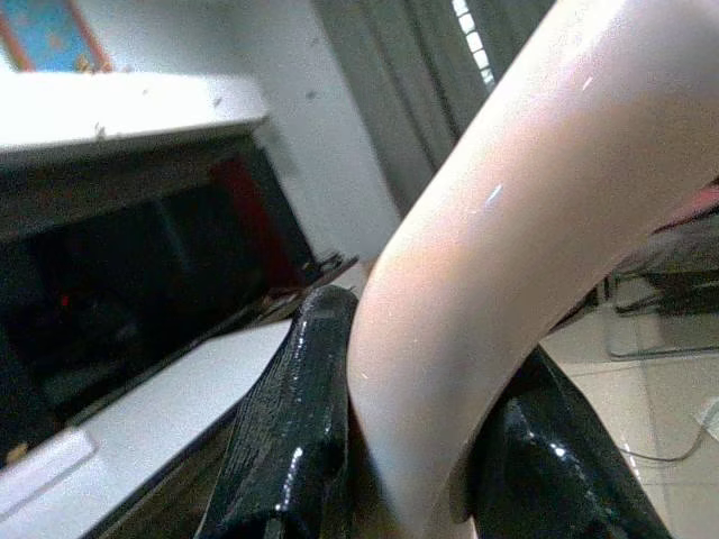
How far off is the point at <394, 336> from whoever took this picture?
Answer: Around 6.0 cm.
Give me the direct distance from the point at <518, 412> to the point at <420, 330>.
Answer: The distance is about 1.6 cm.
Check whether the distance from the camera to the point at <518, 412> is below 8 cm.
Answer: yep
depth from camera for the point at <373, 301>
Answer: I'd say 6.4 cm.
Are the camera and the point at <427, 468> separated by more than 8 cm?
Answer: nope
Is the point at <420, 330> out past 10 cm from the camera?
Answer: nope
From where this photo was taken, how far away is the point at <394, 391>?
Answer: Maybe 6.0 cm.
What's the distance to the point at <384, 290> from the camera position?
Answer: Somewhere near 6.3 cm.
